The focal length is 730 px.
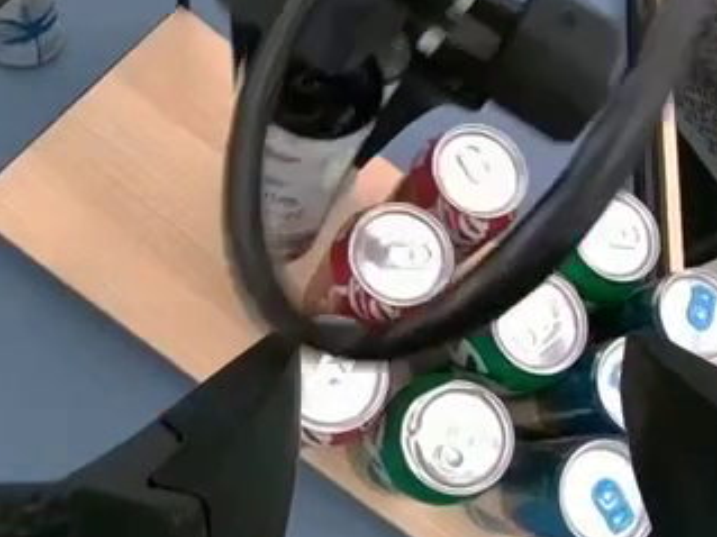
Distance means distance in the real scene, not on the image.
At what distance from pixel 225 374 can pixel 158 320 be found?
375 millimetres

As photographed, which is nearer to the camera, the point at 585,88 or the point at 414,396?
the point at 585,88

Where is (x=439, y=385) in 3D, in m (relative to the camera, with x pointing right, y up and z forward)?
(0.038, -0.054, 0.342)

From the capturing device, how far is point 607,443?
1.108 ft

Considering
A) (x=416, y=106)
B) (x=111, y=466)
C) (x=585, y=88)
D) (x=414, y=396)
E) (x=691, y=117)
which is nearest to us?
(x=111, y=466)

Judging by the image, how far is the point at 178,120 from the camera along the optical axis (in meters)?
0.49

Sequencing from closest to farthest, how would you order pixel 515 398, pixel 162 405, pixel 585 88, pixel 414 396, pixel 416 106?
pixel 585 88, pixel 416 106, pixel 414 396, pixel 515 398, pixel 162 405

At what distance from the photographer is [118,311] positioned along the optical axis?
17.44 inches

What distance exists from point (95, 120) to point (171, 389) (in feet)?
0.59

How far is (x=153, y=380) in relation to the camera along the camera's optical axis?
1.560 ft

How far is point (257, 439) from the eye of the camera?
3.00 inches

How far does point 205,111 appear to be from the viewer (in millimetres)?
494

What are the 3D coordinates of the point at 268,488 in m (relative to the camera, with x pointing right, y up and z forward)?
(-0.010, -0.024, 0.082)

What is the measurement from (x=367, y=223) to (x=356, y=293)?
1.41 inches

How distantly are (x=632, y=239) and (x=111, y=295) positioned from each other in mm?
303

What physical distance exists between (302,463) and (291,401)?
40.5 centimetres

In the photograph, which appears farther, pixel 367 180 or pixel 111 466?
pixel 367 180

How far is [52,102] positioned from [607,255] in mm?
387

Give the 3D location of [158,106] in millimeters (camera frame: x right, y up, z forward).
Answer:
(-131, 107, 486)

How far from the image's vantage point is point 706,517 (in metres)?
0.08

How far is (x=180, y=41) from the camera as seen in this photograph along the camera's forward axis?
0.50m

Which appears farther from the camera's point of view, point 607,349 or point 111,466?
point 607,349

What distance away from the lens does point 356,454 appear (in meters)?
0.43
